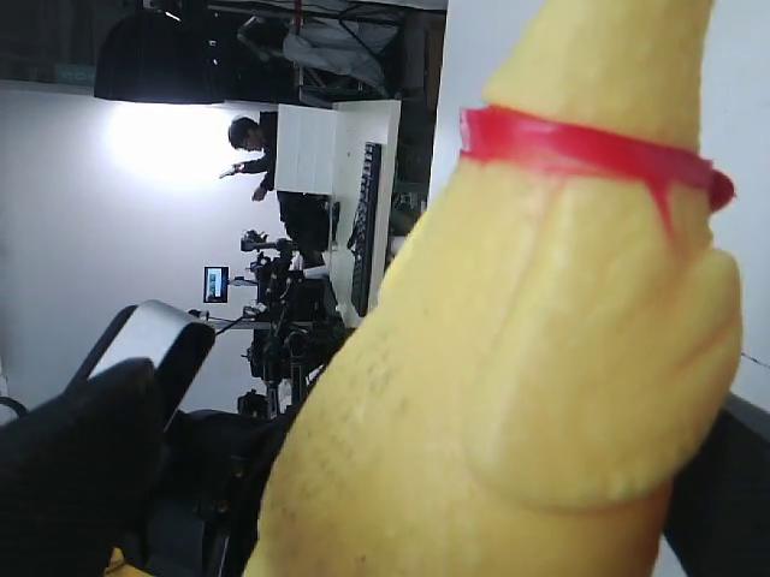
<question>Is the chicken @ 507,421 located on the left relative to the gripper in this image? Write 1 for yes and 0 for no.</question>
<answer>0</answer>
